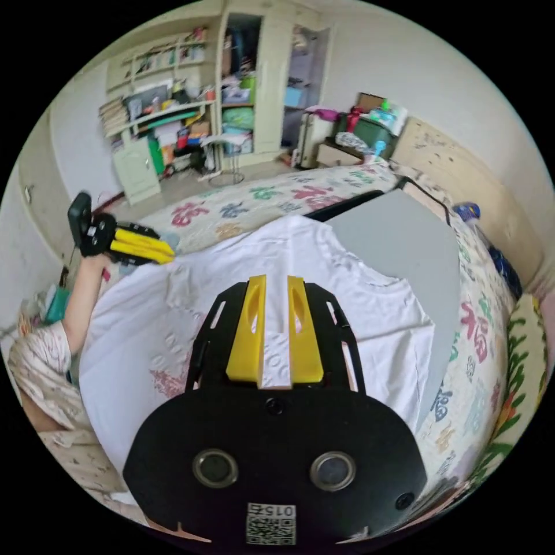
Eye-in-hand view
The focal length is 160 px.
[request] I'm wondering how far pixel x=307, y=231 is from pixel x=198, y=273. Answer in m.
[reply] Around 0.324 m.
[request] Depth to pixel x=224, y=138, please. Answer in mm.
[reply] Close to 1406 mm.
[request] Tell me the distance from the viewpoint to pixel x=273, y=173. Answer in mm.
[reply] The depth is 2119 mm.
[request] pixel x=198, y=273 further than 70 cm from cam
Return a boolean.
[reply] false
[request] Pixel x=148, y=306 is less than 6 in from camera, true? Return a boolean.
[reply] false
